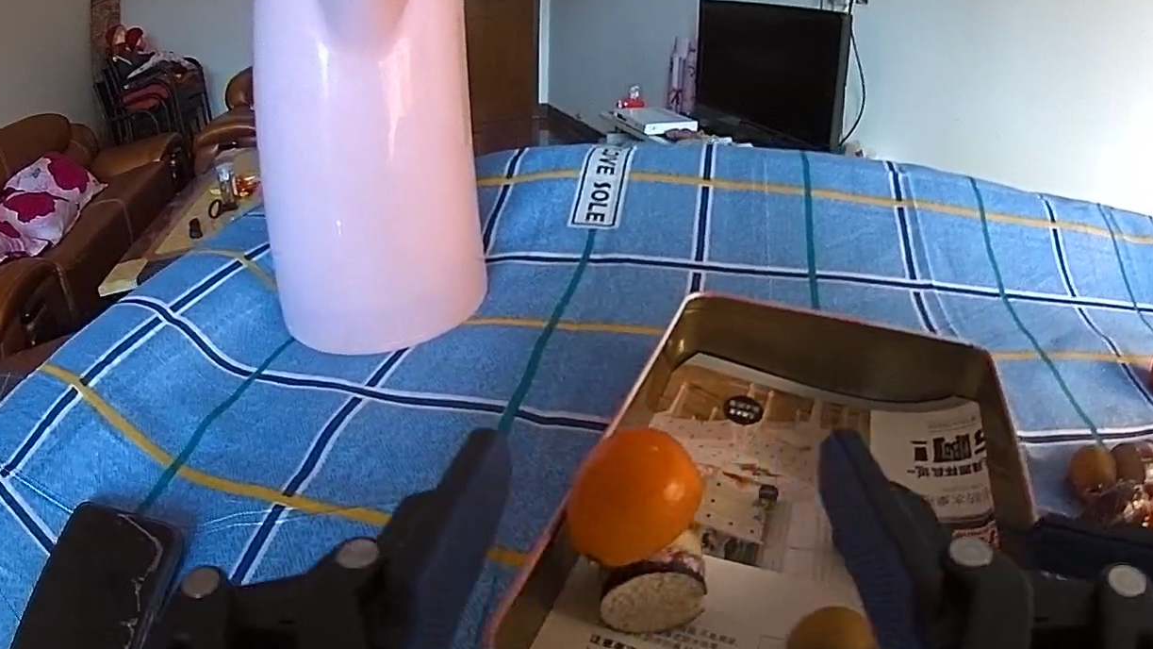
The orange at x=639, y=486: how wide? 33 millimetres
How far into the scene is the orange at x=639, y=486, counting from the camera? 141 millimetres
